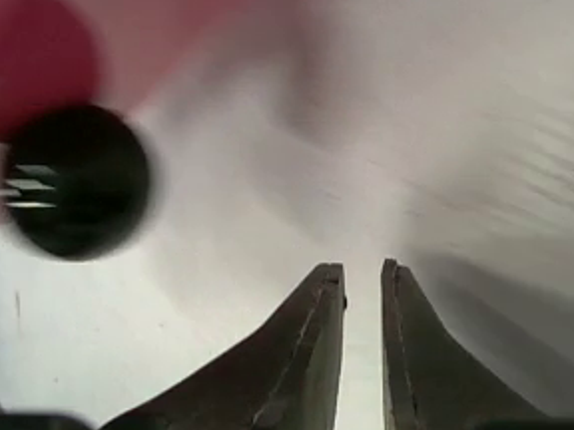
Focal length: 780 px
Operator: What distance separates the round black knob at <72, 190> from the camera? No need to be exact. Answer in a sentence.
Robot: In this image, the depth of the round black knob at <72, 190> is roughly 13 cm.
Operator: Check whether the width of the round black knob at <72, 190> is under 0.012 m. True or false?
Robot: False
